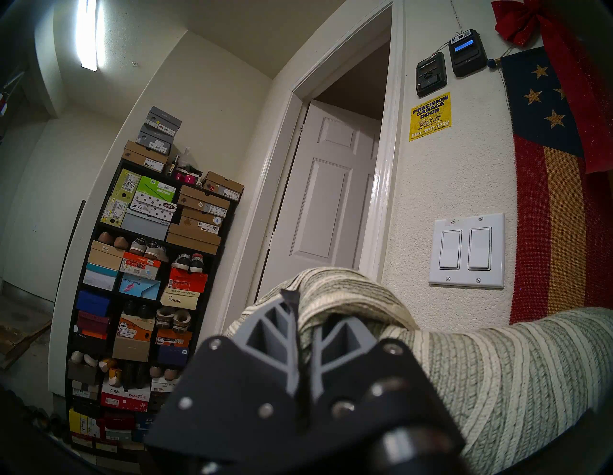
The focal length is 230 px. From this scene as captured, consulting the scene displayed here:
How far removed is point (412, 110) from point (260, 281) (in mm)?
988

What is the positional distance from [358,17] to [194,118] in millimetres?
1279

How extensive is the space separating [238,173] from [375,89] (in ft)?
3.601

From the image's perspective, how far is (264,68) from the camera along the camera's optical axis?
6.541 ft

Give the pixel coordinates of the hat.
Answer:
(497,365)

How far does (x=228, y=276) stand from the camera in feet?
4.011

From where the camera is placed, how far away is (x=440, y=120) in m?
0.457

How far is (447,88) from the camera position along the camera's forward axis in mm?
461

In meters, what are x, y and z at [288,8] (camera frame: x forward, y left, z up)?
(1.420, 0.117, 1.654)

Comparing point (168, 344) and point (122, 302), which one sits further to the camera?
point (168, 344)

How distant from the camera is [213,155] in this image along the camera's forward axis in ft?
5.425

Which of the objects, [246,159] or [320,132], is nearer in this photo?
[320,132]

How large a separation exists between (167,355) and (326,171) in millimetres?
1413

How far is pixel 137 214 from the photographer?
46.82 inches

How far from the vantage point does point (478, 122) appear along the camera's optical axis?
383 millimetres

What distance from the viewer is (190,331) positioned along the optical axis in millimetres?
1310

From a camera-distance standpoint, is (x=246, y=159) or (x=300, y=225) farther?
(x=246, y=159)

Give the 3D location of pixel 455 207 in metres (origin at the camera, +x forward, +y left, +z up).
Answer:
(0.383, -0.261, 0.050)
